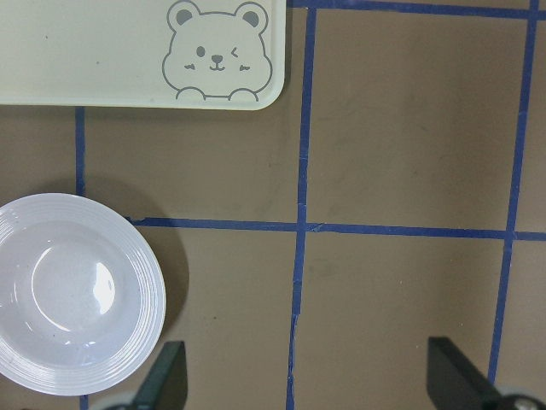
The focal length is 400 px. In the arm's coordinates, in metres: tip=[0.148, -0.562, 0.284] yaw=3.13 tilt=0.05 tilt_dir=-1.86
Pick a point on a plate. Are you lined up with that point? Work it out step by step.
Plate: at (82, 286)
Where the gripper would land: (282, 240)
Error right in the image ≈ -0.226 m
Error up in the image ≈ -0.045 m
Image right, in the arm's axes = (cos(yaw), sin(yaw)) = (cos(3.13), sin(3.13)) = (-1.000, 0.012)
Image up, in the arm's axes = (-sin(yaw), cos(yaw)) = (-0.012, -1.000)
Move = error right · image right + error up · image up = -0.226 · (-1.000, 0.012) + (-0.045) · (-0.012, -1.000) = (0.227, 0.042) m
Goal = tip + move = (0.148, -0.562) + (0.227, 0.042) = (0.375, -0.520) m
Length of the move = √(0.227² + 0.042²) = 0.231 m
Lined up (within 0.02 m)? 0.231 ≥ 0.02, so no
